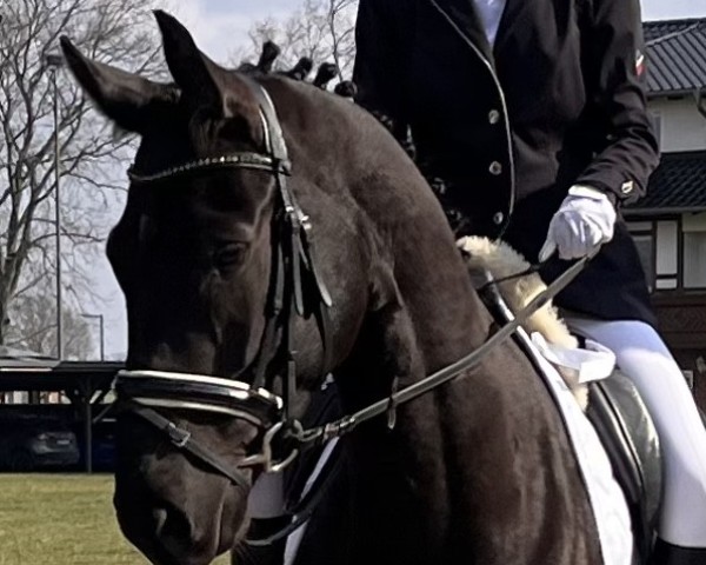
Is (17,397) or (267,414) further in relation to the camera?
(17,397)

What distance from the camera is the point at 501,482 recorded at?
4.23 m

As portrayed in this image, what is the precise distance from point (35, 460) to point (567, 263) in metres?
39.5

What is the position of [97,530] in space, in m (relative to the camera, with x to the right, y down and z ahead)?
(-2.95, 2.85, 19.69)

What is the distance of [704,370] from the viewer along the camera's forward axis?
46000 mm

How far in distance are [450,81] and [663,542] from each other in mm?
1414

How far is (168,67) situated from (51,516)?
1968cm

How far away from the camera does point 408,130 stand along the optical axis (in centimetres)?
474

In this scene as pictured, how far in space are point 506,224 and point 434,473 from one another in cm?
100

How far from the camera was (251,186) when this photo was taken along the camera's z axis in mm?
3709

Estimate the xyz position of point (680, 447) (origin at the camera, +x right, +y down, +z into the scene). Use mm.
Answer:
(908, 458, 4738)

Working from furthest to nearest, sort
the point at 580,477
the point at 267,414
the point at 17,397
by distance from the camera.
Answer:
the point at 17,397 > the point at 580,477 > the point at 267,414

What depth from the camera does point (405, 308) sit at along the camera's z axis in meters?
4.13

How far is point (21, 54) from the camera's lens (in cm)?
5909

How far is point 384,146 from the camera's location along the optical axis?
4.16m

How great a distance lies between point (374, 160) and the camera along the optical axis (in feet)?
13.5

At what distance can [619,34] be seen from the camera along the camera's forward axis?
4.93 m

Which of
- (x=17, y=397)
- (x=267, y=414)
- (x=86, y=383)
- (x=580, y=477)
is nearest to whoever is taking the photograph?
(x=267, y=414)

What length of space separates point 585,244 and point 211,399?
1.38 m

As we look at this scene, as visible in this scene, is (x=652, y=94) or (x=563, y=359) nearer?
(x=563, y=359)

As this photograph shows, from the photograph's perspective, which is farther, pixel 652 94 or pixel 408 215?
pixel 652 94

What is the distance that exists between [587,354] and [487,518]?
0.75m

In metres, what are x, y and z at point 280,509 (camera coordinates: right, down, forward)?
(-0.20, 0.63, 4.73)
